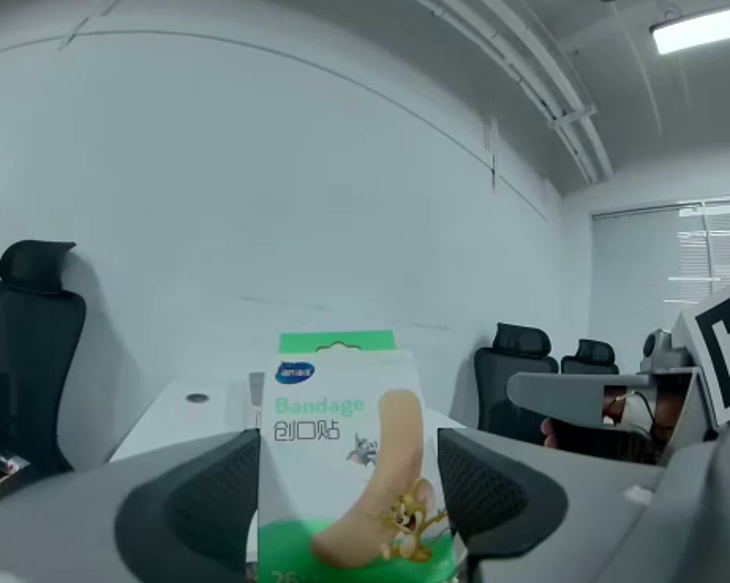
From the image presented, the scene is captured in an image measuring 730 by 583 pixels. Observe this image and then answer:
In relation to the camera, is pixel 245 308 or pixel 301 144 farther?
pixel 301 144

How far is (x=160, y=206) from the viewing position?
2.008 feet

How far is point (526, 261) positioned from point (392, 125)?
4.395 feet

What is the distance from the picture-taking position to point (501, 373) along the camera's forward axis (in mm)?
1123

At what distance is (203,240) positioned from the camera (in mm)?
681

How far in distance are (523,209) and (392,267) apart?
1.387 m

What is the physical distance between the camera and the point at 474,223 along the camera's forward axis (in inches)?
51.94

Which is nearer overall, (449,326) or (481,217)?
(449,326)

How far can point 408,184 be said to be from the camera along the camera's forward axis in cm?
109.2

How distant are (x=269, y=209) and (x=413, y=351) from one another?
33.23 inches

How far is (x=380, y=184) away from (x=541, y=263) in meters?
1.599

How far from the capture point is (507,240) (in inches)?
59.02

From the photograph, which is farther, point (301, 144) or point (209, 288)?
point (301, 144)

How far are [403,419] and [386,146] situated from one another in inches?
47.48

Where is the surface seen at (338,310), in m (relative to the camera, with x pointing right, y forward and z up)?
(-0.100, 0.903, -0.072)

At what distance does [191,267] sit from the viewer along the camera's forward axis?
2.174 ft

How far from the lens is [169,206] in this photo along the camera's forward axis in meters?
0.628

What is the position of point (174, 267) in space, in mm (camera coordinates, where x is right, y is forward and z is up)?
(-602, 636, 90)

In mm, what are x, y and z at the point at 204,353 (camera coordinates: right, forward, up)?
(-525, 668, -193)

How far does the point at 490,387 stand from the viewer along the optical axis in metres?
1.099

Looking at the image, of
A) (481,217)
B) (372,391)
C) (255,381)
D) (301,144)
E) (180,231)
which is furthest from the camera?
(481,217)

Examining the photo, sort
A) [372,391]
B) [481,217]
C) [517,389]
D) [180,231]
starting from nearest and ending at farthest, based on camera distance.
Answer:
[372,391]
[517,389]
[180,231]
[481,217]

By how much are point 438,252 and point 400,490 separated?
1.177 meters
